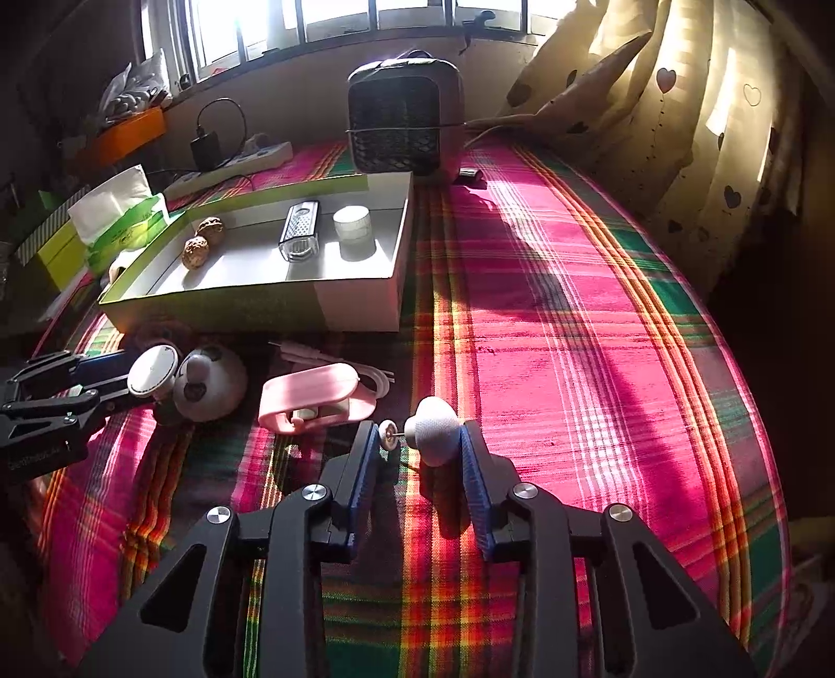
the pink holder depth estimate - 0.12 meters
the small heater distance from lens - 0.22 meters
